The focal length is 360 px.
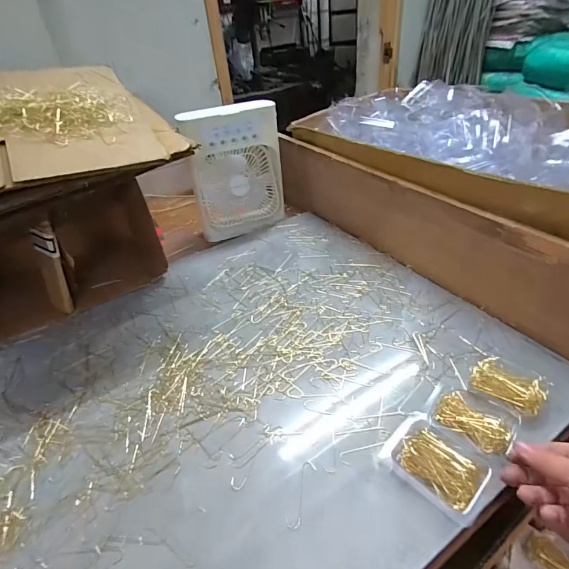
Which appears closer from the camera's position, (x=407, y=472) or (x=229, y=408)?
(x=407, y=472)

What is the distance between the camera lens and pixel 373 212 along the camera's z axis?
0.667 m

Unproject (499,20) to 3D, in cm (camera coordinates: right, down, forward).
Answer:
(71.1, -87.3, 120.0)

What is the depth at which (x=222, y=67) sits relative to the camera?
1.015 meters

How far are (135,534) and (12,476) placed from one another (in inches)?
6.77

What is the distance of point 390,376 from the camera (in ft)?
1.506

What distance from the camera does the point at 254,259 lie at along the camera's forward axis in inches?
27.71

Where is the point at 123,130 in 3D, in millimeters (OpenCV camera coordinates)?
(-223, -213, 503)

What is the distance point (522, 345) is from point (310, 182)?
20.17 inches

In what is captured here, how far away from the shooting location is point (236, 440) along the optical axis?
408mm

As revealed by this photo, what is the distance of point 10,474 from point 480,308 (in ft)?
2.077

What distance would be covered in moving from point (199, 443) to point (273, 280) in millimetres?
309

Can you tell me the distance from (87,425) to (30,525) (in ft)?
0.346

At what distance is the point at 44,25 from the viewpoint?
2.227 feet

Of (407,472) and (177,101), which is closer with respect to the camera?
(407,472)

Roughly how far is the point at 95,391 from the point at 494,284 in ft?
1.889

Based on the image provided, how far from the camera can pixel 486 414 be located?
39.3cm

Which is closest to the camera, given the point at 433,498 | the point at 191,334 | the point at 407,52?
the point at 433,498

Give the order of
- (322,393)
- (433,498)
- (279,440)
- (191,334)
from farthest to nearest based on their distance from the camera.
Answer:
(191,334) → (322,393) → (279,440) → (433,498)

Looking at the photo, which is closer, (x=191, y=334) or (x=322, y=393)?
(x=322, y=393)

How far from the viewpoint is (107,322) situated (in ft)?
1.920

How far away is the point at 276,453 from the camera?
391mm

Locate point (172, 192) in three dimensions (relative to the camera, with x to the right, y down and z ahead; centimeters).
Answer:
(-33.9, -27.7, 109.7)
